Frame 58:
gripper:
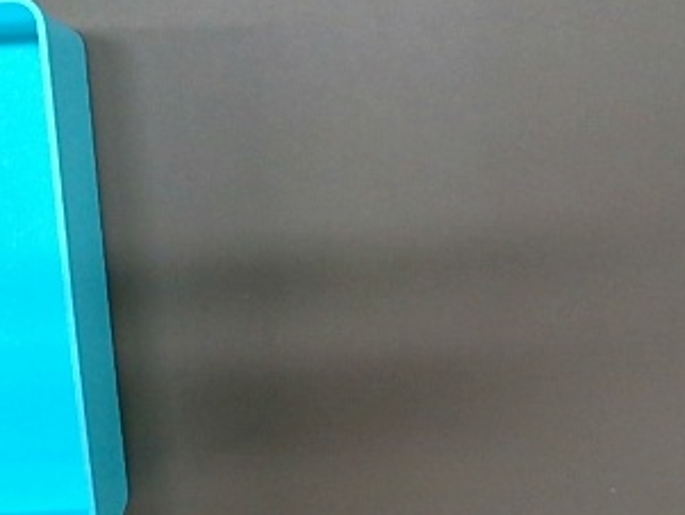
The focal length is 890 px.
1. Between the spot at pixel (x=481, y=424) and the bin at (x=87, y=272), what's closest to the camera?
the bin at (x=87, y=272)
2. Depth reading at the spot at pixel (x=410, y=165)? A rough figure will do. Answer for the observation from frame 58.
0.53 meters
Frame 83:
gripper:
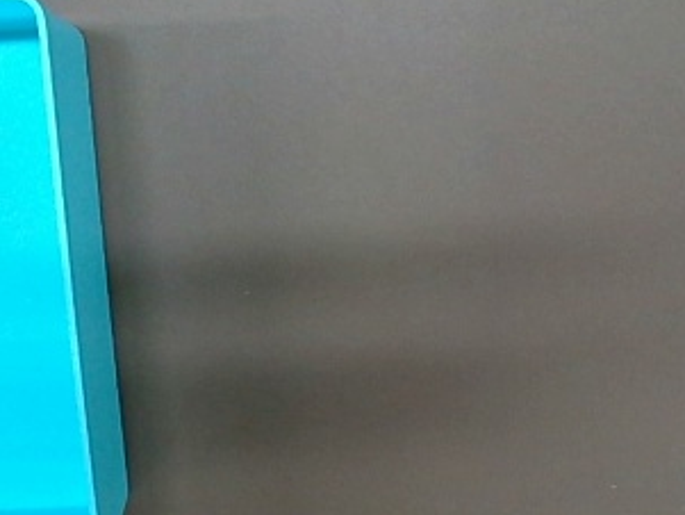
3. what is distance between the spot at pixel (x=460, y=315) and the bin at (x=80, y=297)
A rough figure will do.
0.23 meters
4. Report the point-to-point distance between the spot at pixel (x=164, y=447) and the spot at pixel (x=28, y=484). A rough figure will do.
0.09 meters
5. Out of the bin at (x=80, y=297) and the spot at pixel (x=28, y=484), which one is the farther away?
the spot at pixel (x=28, y=484)
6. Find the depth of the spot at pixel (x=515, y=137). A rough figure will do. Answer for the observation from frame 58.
0.52 meters
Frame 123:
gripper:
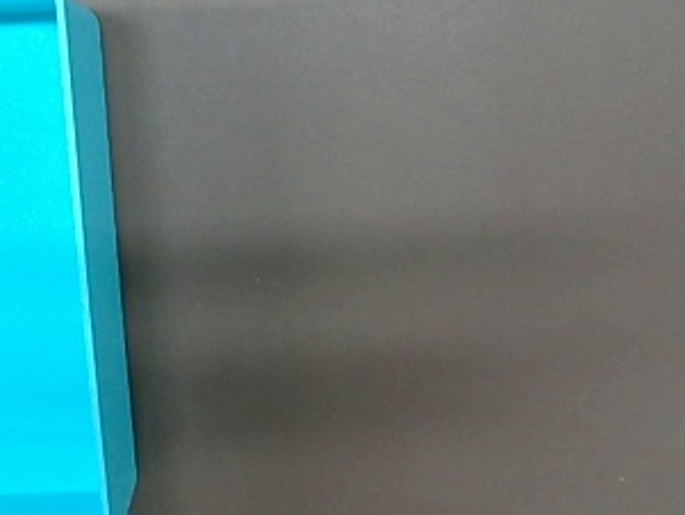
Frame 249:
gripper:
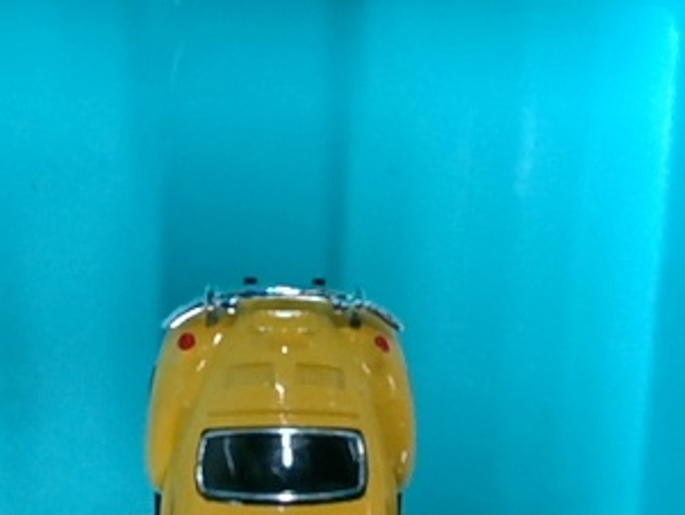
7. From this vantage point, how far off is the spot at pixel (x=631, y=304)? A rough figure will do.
0.28 meters
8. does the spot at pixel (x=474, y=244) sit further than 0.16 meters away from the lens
yes
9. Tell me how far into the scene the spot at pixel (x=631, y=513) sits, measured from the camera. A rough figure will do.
0.29 meters
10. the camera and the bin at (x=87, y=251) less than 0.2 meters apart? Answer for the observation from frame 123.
no
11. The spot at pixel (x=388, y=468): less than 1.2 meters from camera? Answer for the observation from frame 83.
yes
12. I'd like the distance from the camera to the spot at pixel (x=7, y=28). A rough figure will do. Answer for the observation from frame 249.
0.19 meters
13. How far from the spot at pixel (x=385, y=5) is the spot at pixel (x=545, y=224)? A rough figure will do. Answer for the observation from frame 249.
0.08 meters
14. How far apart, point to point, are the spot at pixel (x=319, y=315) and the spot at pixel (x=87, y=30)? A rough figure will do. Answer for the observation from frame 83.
0.22 meters
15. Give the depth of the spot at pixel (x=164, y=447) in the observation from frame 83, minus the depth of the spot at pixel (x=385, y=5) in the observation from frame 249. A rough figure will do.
0.34 meters
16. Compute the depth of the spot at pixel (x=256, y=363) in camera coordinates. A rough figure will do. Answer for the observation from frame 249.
0.14 meters
